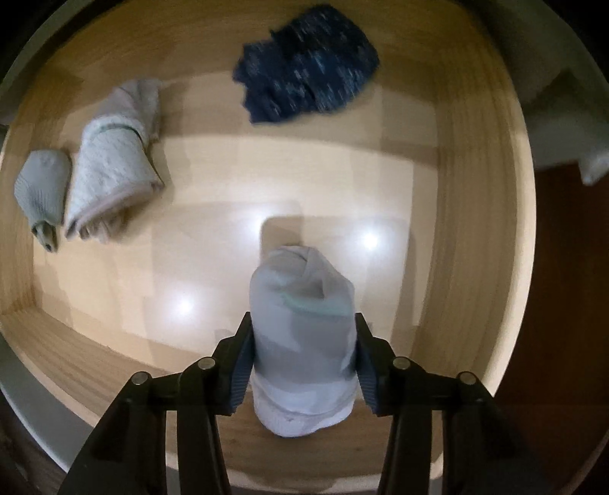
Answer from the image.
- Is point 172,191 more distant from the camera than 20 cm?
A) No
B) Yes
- A)
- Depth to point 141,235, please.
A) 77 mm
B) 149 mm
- B)
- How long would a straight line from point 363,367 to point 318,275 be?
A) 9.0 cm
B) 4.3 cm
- B)
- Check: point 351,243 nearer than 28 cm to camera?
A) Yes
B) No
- A)
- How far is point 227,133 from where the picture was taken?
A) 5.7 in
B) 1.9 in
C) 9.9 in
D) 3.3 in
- A)
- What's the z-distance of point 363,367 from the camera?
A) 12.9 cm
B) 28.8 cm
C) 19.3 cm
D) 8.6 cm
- D)
